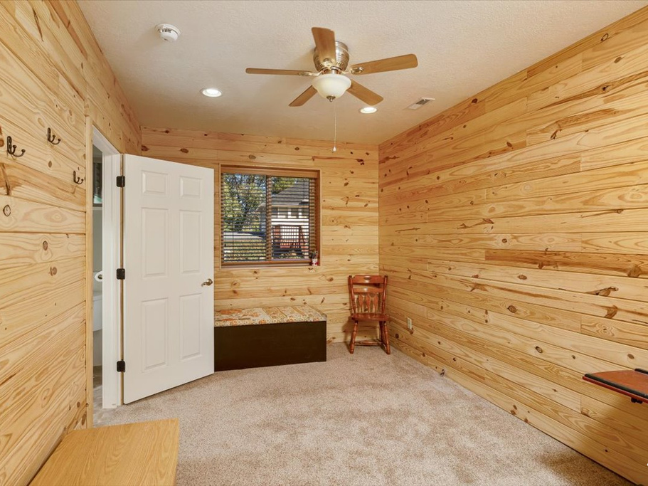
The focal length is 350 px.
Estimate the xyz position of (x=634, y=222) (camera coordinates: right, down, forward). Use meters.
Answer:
(1.70, -0.11, 1.97)

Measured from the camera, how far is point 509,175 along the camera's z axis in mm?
2731

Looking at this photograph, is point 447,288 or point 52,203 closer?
point 52,203

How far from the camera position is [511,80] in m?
2.73

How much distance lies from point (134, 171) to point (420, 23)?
7.73ft

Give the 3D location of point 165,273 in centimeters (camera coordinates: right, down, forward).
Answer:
(-142, 27, 308)

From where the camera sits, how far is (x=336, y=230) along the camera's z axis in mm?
4569

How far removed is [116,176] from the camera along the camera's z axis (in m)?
2.77

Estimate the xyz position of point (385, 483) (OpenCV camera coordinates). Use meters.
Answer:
(0.34, 1.32, 1.93)

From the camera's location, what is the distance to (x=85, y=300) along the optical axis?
1.99 metres

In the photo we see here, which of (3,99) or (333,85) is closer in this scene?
(3,99)

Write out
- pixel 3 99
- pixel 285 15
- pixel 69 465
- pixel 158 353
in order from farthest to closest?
1. pixel 158 353
2. pixel 285 15
3. pixel 69 465
4. pixel 3 99

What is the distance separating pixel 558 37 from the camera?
2.22 metres

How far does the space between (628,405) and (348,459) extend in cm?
160

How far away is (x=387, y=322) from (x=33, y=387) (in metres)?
3.69

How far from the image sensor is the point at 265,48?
229 cm

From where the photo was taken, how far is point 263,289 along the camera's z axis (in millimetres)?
4269

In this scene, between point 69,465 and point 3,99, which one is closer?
point 3,99

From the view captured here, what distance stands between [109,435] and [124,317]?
1.39m

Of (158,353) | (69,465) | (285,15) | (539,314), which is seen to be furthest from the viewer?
(158,353)

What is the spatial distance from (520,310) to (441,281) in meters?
0.92

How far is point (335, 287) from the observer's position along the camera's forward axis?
4.56 meters

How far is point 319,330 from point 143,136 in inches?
116
